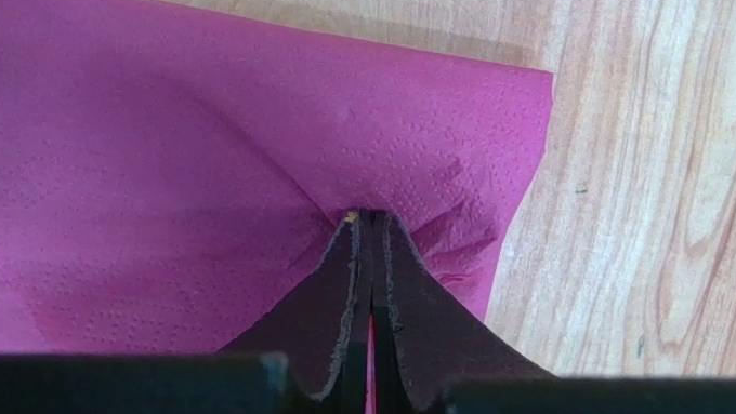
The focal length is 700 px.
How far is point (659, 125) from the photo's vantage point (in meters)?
0.15

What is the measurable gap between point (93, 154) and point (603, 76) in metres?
0.11

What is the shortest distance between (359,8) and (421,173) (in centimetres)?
3.7

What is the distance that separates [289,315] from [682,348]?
0.373 ft

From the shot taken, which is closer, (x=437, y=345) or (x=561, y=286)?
(x=437, y=345)

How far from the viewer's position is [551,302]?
0.533 feet

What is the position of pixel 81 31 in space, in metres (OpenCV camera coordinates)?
(-0.057, -0.035, 0.138)

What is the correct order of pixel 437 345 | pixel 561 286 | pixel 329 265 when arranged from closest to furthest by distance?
1. pixel 437 345
2. pixel 329 265
3. pixel 561 286

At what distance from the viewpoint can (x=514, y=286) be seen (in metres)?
0.16

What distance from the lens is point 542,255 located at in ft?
0.52

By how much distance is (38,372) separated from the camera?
0.111 ft

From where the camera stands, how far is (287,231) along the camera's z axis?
15.4cm

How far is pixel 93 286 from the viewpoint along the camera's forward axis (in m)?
0.16

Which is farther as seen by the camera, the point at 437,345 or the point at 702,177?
the point at 702,177

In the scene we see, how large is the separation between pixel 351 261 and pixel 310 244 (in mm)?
41

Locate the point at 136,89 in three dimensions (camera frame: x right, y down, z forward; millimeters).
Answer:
(-47, -24, 142)

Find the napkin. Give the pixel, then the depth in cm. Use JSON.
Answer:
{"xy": [97, 172], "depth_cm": 14.7}

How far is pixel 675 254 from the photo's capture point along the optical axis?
160 millimetres
